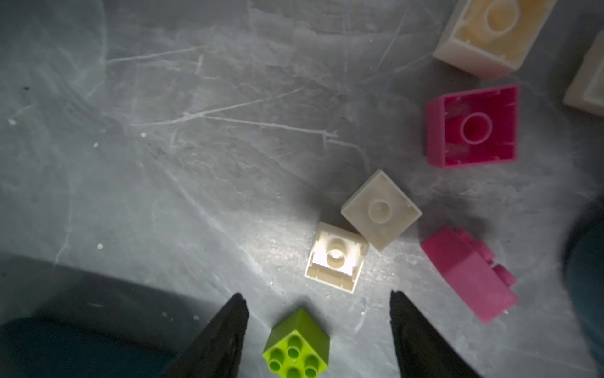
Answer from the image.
Which side border of the image, right or left, has more space between it and the shallow dark teal plastic bin @ (76, 357)?
=> right
Panning which way, right or left, would bring the pink lego @ (462, 257) through the centre of the view before it exits?
=> right
